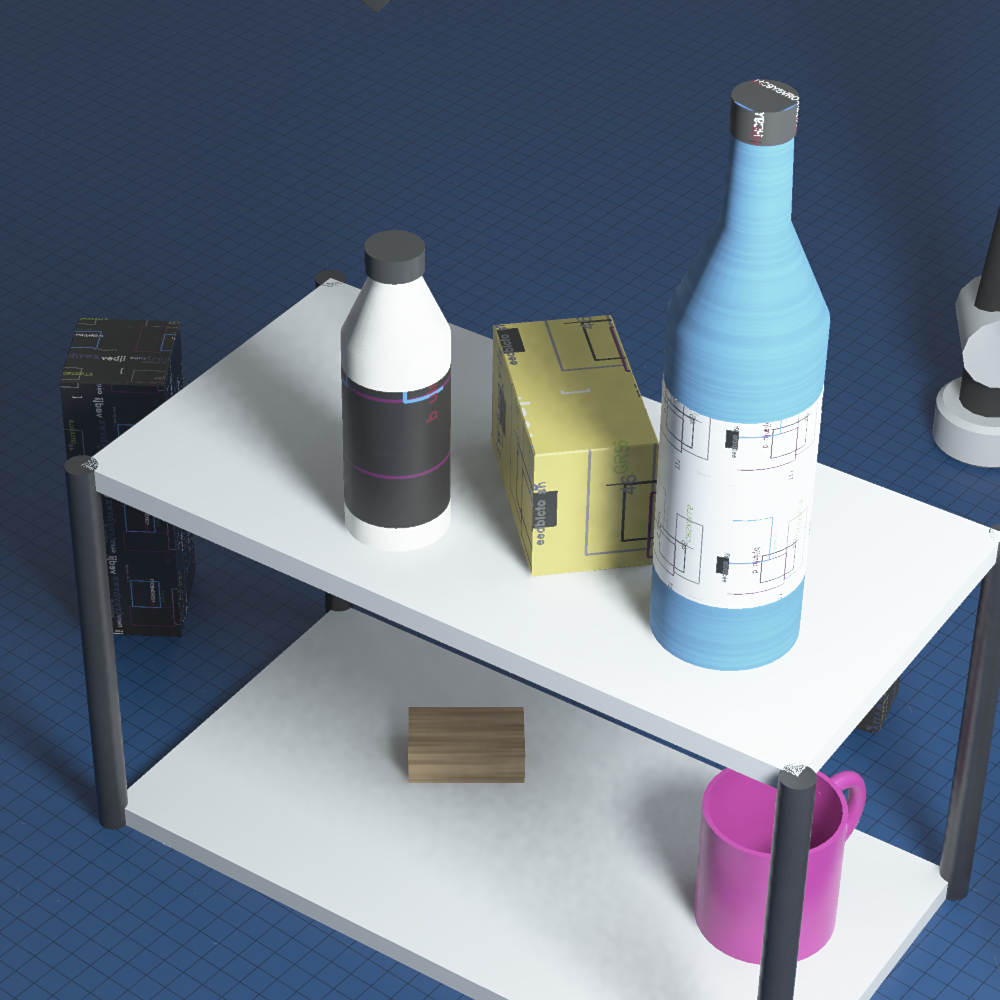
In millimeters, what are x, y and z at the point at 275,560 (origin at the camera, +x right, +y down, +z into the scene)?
(-117, 32, 1497)

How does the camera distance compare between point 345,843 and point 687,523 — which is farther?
point 345,843

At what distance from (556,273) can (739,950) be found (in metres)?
0.738

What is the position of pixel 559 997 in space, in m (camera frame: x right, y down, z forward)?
(0.033, 0.274, 1.578)

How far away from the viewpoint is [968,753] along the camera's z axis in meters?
1.594

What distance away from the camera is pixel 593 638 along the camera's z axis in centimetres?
143.8

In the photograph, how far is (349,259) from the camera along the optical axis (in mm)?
2207

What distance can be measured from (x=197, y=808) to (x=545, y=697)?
0.231 metres

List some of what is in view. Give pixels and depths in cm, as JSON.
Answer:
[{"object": "bottle", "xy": [396, 401], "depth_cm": 143.5}]

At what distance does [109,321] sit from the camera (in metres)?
1.777

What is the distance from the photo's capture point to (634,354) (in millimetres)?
2108

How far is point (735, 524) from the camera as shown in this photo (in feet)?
4.476

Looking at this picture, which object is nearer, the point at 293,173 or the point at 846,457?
the point at 846,457

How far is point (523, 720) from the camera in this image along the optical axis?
1726 millimetres

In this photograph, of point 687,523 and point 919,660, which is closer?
point 687,523

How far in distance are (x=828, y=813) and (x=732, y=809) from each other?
0.181 feet

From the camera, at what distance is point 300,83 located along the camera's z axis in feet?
7.968

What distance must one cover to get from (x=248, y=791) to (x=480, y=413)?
285 millimetres
